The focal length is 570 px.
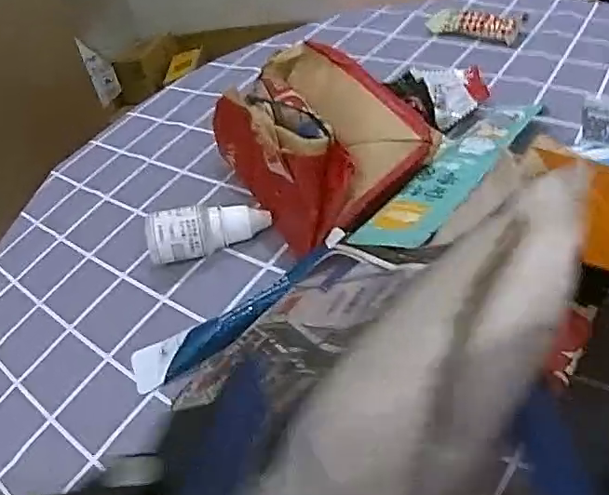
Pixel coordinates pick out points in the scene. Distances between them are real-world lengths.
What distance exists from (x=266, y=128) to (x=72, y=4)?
1.47 metres

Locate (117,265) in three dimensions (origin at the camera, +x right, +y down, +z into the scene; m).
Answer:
(-0.096, 0.010, 0.282)

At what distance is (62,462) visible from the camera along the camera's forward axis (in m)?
0.20

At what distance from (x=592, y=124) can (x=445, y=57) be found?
0.14 meters

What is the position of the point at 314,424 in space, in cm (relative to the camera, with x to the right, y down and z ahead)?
(0.1, 3.2, 10.2)

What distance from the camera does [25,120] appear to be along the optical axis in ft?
3.05

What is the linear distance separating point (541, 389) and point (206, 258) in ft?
0.65

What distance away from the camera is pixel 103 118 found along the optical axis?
1145 millimetres

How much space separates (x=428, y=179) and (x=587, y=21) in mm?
258

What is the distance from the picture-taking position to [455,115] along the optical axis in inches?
11.42

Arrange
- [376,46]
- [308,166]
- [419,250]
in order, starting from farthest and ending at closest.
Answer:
[376,46]
[308,166]
[419,250]

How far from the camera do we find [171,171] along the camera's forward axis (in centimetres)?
33.4

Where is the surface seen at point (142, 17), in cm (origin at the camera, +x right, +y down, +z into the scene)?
(-44.5, -59.7, 139.0)

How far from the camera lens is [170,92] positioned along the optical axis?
0.42 metres

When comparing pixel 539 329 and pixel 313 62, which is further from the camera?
pixel 313 62

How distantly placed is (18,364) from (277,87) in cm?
18.1

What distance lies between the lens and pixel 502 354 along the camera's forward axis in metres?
0.10

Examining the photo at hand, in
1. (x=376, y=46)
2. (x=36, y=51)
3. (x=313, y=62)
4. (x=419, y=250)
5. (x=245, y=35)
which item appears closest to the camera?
(x=419, y=250)

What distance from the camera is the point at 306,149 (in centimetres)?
22.5

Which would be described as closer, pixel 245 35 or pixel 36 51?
pixel 36 51

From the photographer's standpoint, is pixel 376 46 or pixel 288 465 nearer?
pixel 288 465

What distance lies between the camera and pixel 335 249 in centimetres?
20.1
